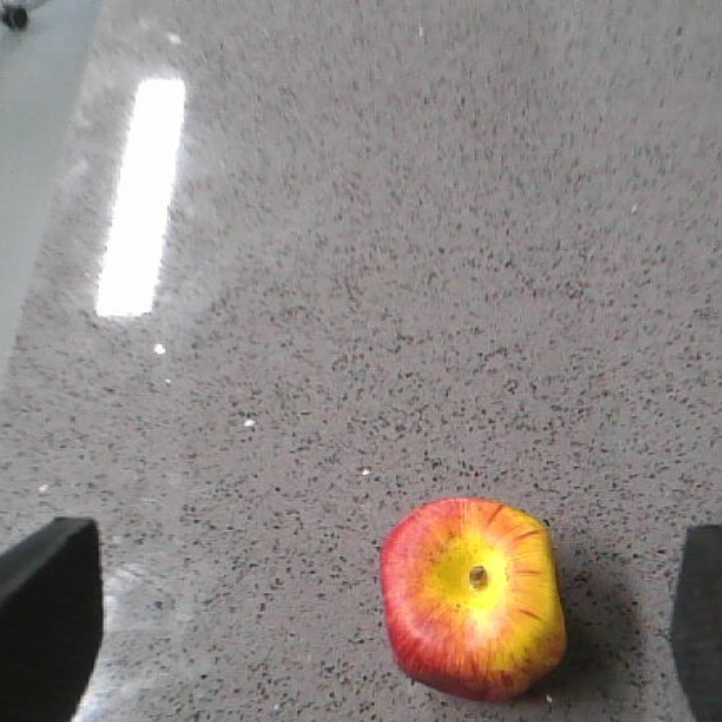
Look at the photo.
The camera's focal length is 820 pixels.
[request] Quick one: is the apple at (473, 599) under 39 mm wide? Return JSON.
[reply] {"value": false}
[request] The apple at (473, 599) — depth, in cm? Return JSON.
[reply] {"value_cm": 28.5}
